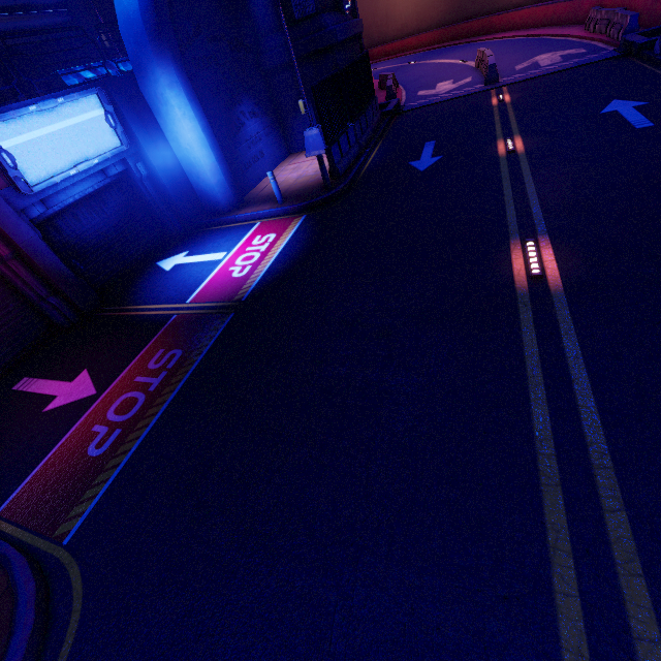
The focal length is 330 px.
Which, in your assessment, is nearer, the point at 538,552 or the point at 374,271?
the point at 538,552

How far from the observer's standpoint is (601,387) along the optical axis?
3941 mm

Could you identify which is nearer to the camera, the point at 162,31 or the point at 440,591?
the point at 440,591

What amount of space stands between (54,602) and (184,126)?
1196 cm

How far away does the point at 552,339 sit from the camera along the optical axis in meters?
4.63

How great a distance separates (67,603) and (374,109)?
18784 millimetres

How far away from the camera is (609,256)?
549 centimetres

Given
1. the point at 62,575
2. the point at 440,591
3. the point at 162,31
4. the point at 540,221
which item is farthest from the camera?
the point at 162,31

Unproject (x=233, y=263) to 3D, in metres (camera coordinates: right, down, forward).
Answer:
(-2.76, -1.90, 9.44)

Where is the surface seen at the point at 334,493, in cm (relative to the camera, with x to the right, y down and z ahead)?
(4, 193, 392)

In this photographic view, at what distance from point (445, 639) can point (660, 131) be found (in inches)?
458

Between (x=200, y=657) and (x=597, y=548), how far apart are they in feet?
12.4

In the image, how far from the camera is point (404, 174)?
1084 centimetres

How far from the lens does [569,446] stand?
3576mm

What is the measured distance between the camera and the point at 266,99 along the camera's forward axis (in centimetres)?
1484

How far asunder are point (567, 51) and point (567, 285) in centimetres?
2007

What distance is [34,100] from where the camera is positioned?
8.34 metres

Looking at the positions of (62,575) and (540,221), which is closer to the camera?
(62,575)

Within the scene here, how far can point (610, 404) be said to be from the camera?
3.78 metres

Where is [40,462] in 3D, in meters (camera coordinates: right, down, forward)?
(-5.00, 2.27, 5.70)

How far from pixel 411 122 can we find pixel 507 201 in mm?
10218

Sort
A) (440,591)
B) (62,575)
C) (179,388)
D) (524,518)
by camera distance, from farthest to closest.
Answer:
(179,388), (62,575), (524,518), (440,591)

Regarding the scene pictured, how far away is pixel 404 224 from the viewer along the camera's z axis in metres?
8.30
